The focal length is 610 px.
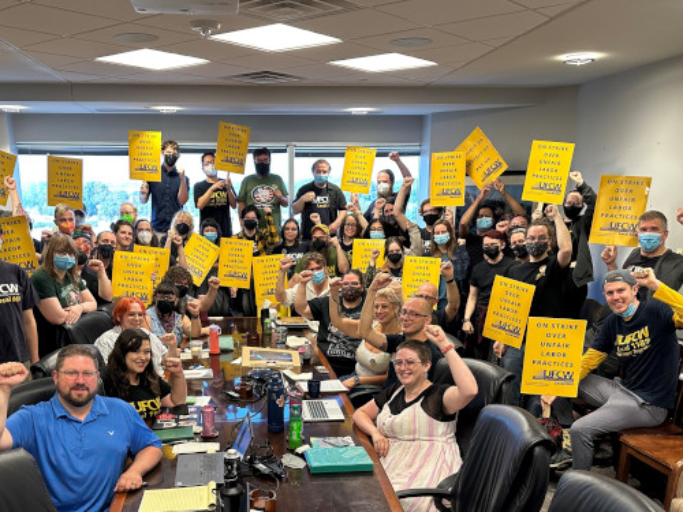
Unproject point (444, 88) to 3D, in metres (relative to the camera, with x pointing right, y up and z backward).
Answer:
(1.28, 2.10, -7.78)

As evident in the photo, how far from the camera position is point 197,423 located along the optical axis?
323 centimetres

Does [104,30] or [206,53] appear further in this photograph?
[206,53]

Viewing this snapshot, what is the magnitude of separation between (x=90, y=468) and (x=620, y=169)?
20.7 feet

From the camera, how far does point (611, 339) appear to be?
4.44 metres

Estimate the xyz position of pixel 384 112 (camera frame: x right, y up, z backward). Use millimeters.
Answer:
(611, 2079, -8947)

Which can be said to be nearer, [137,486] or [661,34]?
[137,486]

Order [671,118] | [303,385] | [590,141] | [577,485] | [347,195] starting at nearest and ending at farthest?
[577,485]
[303,385]
[671,118]
[590,141]
[347,195]

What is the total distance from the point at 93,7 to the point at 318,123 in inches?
235

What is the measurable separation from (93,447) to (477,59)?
491 cm

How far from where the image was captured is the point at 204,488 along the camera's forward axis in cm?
250

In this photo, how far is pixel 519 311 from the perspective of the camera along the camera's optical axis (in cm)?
444

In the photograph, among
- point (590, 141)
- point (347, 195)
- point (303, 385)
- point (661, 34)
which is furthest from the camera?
point (347, 195)

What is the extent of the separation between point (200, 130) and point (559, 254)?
593 cm

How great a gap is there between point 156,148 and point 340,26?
2.69m

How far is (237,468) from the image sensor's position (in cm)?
256

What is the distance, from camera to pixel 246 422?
3243mm

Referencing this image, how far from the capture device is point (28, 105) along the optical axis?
24.7 feet

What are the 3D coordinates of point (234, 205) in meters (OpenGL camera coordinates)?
(-1.32, 0.62, -7.42)

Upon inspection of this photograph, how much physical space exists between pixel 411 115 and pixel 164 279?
613cm

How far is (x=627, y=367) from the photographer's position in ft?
14.4

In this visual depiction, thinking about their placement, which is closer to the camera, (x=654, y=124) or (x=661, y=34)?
(x=661, y=34)

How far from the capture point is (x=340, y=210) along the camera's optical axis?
24.7 ft
